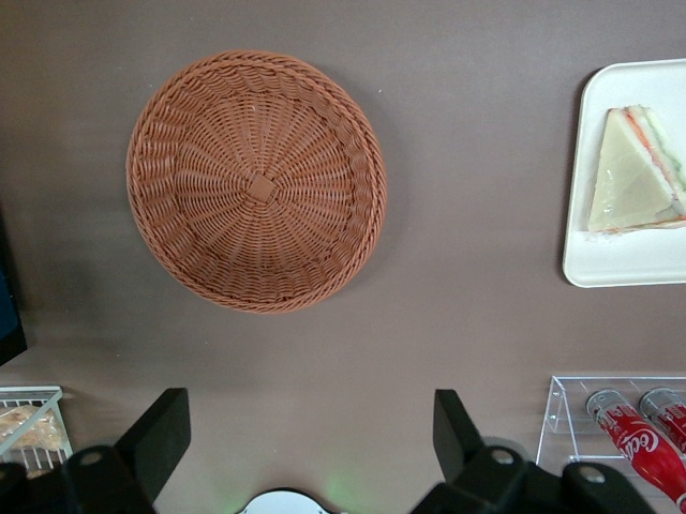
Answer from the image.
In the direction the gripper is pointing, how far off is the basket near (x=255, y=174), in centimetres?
35.4 cm.
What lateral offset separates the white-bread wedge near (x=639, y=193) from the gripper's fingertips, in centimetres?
Right by 32.4 cm.
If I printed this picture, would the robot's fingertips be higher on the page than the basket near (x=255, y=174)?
No.
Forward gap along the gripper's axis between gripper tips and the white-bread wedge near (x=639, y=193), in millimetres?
288 mm.
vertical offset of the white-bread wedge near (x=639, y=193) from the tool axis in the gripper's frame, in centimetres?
Up by 7.9 cm.
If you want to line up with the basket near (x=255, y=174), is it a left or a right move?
Left.
